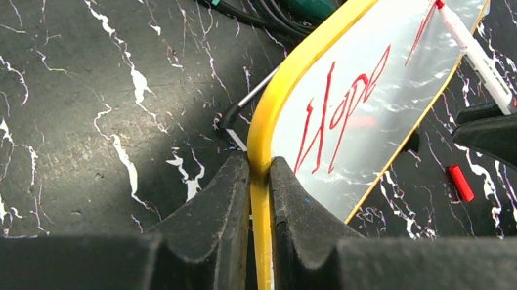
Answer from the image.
If a caption for this image read 'the white marker @ (481, 62) is on the right, the writing @ (363, 84) is on the left', would the caption contain an error? Return JSON. Answer: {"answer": "no"}
If the white marker @ (481, 62) is towed to the left on screen, is it being pulled toward the writing @ (363, 84)? Return JSON. Answer: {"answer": "yes"}
